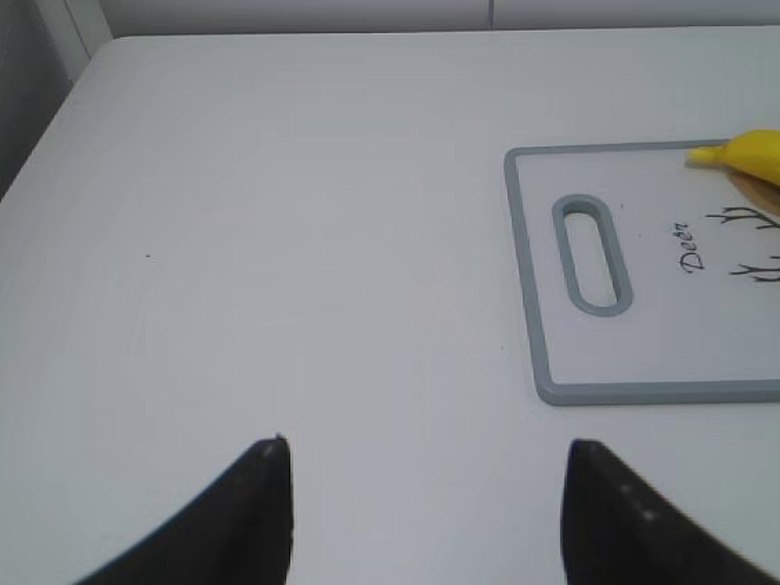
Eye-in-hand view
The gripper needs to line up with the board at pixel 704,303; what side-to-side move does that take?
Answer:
Right 17.7 centimeters.
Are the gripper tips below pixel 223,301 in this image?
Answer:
Yes.
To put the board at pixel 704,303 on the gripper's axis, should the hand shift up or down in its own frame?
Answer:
Down.
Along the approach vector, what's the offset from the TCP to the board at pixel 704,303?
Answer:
Roughly 30.1 centimeters.
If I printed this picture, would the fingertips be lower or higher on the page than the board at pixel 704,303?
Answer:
Lower.
